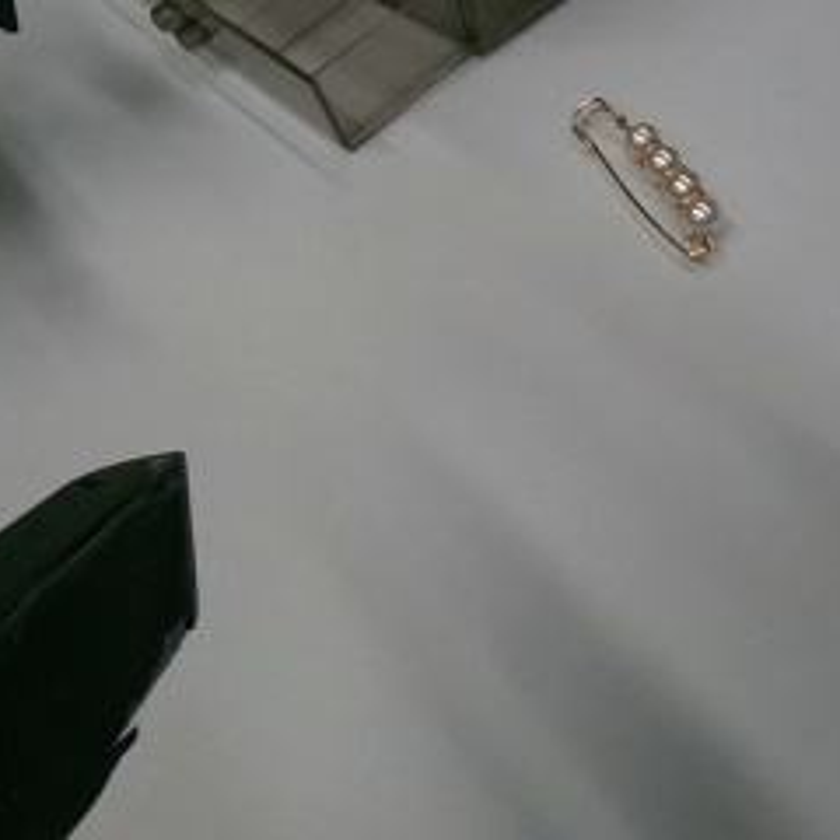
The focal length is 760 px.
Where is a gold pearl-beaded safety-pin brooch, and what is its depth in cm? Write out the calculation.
Location: (677, 183)
Edge pixels: (626, 198), (677, 155)
Apparent span = √((677 − 626)² + (198 − 155)²) = 67 px
Actual span ≈ 1.9 cm
Distance from the camera = focal length × actual span ÷ apparent span = 760 × 1.9 ÷ 67 = 21.6 cm
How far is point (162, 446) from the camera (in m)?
0.225
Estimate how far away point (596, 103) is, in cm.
25.2
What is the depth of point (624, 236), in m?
0.225
